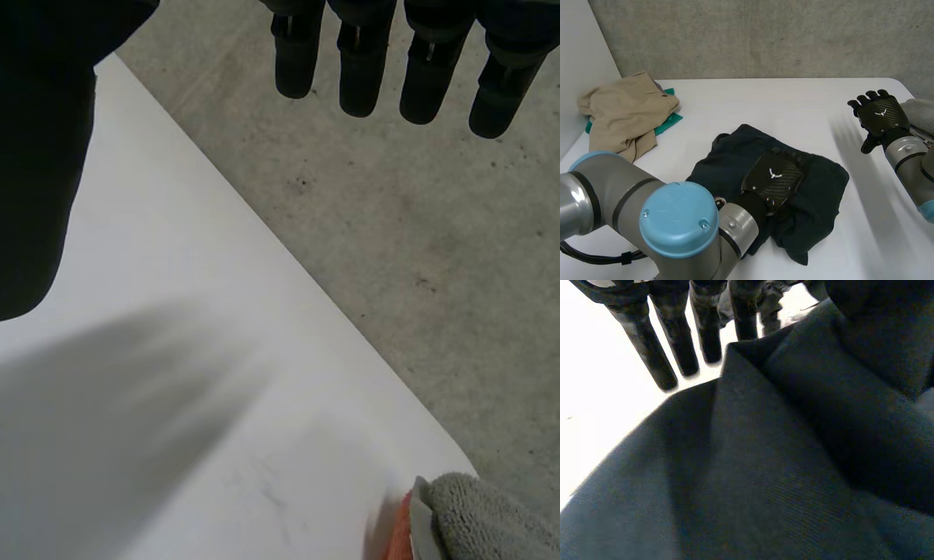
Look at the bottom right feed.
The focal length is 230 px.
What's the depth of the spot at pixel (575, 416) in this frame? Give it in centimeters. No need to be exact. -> Approx. 60 cm
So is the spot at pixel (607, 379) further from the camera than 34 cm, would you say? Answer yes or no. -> Yes
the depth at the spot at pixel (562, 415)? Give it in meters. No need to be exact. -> Approx. 0.58 m
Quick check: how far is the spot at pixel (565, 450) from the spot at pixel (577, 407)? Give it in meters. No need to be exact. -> Approx. 0.12 m
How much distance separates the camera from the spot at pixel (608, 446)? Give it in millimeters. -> Approx. 648 mm
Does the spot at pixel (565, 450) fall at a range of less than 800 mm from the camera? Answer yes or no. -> Yes
